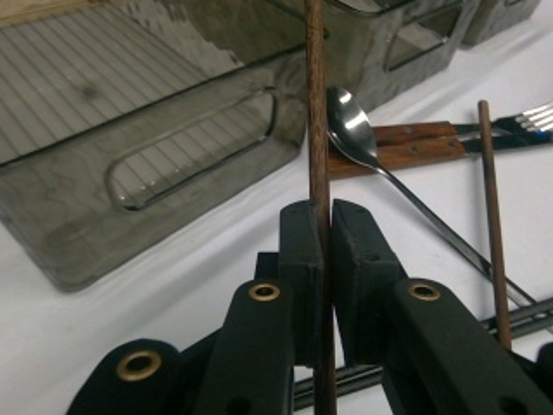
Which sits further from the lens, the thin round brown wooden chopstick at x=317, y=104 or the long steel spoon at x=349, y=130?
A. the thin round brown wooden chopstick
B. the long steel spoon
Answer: B
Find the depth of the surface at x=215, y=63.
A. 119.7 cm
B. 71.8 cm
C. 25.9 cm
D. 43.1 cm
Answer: C
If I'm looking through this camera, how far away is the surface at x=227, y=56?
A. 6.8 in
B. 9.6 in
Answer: B
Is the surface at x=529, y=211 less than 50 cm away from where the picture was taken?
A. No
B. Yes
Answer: B
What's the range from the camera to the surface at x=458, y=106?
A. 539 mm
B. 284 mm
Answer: B
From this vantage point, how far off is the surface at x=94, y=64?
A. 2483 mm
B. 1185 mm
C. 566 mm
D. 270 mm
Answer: D
